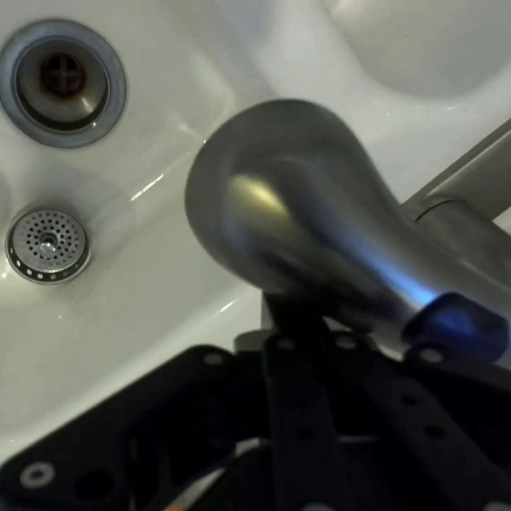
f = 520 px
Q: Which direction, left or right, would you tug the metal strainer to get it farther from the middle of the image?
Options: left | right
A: left
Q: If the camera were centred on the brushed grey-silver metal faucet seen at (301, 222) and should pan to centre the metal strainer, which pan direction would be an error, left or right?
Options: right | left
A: right
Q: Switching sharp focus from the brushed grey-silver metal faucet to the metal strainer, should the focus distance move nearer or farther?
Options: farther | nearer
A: farther
